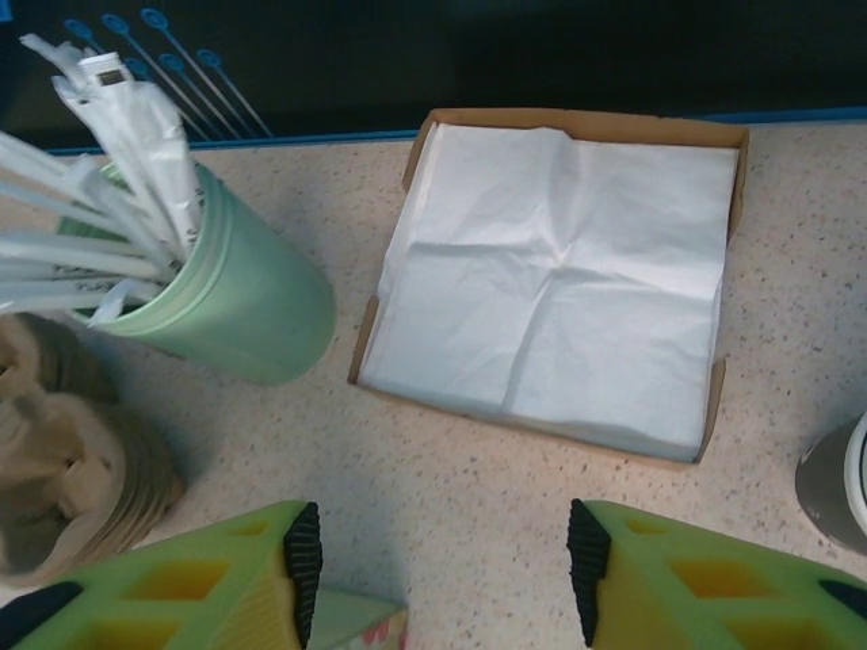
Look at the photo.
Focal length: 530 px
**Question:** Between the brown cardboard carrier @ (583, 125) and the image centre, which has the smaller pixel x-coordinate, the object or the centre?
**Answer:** The centre.

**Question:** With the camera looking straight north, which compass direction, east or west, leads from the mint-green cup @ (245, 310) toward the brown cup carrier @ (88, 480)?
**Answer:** West.

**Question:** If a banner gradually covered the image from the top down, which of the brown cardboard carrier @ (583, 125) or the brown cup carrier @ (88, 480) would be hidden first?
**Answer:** The brown cardboard carrier.

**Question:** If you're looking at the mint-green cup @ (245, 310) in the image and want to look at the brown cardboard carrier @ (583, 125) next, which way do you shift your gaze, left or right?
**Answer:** Right.

